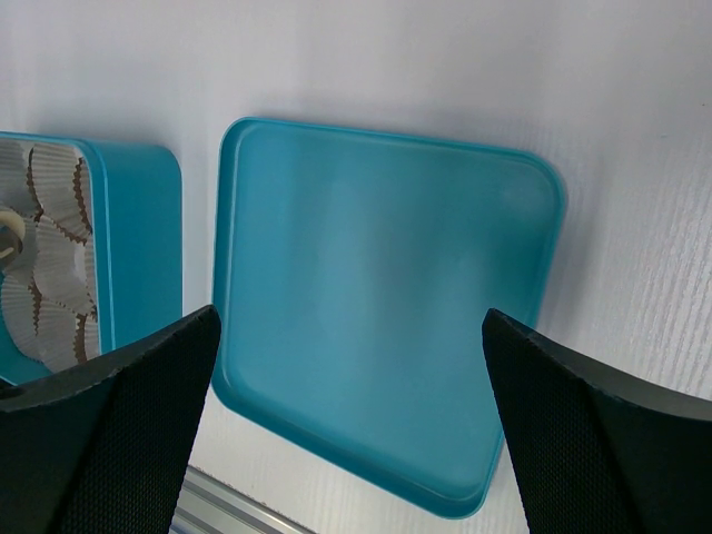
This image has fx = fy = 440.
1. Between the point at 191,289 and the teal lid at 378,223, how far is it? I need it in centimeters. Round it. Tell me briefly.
Around 15cm.
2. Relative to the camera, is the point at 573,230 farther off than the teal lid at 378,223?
no
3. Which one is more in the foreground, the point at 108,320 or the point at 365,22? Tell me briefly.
I'd say the point at 365,22.
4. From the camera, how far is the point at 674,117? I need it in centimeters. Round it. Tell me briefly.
Maybe 16cm.
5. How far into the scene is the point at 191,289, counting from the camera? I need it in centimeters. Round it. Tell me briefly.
Close to 30cm.
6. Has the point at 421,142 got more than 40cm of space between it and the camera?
no
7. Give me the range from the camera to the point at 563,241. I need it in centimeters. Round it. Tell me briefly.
The depth is 18cm.
